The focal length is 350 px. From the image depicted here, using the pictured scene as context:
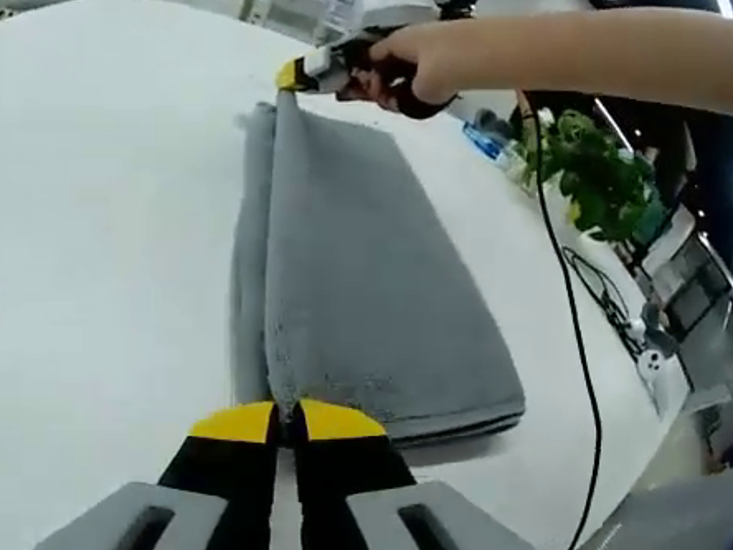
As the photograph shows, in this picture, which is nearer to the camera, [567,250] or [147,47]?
[147,47]

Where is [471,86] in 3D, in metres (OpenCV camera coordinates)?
(0.078, -0.126, 0.210)

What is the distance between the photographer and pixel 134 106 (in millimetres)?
233

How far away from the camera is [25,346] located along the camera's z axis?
0.089 meters

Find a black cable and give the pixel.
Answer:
(578, 337)

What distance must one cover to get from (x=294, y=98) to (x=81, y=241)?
24.8 centimetres

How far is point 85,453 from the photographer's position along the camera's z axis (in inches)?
3.29

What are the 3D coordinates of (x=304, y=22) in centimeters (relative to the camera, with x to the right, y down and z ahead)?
(-39.0, -191.1, 213.0)

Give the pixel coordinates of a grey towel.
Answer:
[364, 289]

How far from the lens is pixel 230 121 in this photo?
0.298m

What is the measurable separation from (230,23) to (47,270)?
870 millimetres

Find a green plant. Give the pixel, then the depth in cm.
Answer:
(591,182), 63.5 cm

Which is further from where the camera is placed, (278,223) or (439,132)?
(439,132)

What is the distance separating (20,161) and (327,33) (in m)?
2.752

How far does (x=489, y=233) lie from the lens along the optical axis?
0.450 meters

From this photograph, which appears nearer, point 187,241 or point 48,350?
point 48,350

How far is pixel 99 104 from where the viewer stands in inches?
8.25

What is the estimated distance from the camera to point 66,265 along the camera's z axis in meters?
0.122

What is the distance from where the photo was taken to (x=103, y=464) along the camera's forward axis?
3.37 inches

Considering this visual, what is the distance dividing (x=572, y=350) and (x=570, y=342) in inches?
0.56
